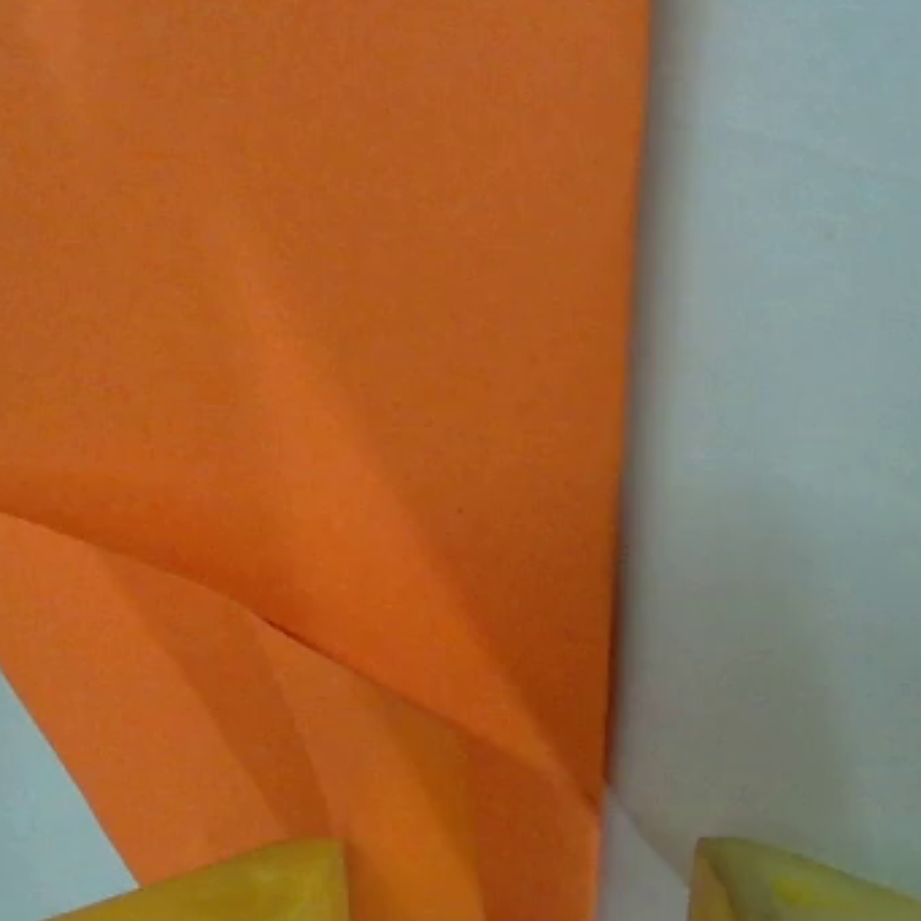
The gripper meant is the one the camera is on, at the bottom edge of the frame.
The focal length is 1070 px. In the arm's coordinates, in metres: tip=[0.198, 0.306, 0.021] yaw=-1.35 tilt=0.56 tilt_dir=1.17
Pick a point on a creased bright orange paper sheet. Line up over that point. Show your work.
Creased bright orange paper sheet: pixel (249, 160)
Spot straight below the gripper: (550, 863)
Offset right in the image: about -0.031 m
Offset up in the image: about 0.065 m
Image right, in the arm's axes = (cos(yaw), sin(yaw)) = (cos(-1.35), sin(-1.35)) = (0.219, -0.976)
Image up, in the arm's axes = (-sin(yaw), cos(yaw)) = (0.976, 0.219)
Move = offset right * image right + offset up * image up = -0.031 * (0.219, -0.976) + 0.065 * (0.976, 0.219) = (0.057, 0.044) m
Target = tip + move = (0.198, 0.306) + (0.057, 0.044) = (0.255, 0.350) m
Distance to move = sqrt(0.057^2 + 0.044^2) = 0.072 m
Lined up already (within 0.02 m)? 0.072 >= 0.02, so no
